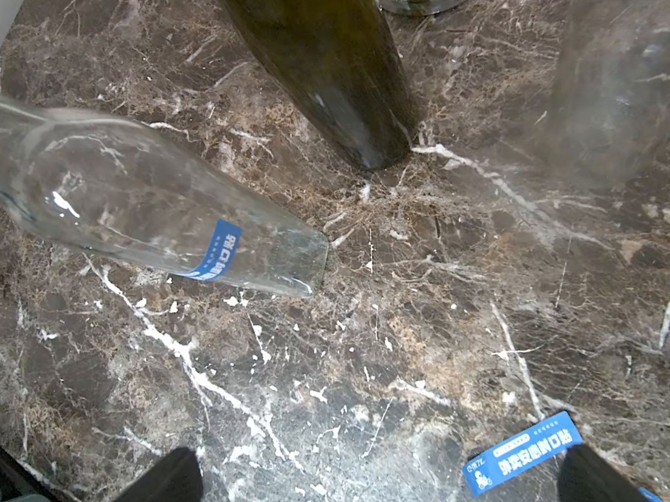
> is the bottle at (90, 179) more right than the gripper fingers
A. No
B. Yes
A
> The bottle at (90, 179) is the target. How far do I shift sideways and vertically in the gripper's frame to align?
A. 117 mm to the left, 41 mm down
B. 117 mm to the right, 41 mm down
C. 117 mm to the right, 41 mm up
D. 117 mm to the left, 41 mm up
D
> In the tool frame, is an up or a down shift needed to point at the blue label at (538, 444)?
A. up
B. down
B
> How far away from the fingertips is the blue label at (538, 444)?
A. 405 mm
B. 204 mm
B
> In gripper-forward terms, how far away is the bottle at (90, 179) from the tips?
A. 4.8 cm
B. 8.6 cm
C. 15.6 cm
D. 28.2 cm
B
